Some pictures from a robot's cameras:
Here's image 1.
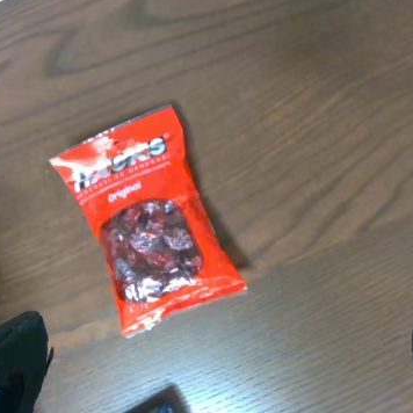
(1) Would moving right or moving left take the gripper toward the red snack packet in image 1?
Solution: left
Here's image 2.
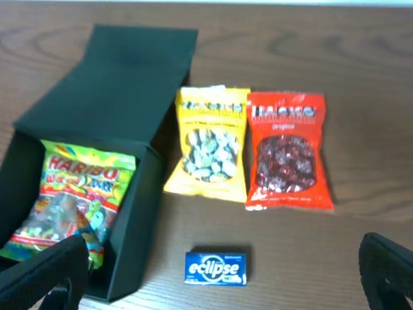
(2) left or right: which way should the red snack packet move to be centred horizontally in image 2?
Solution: left
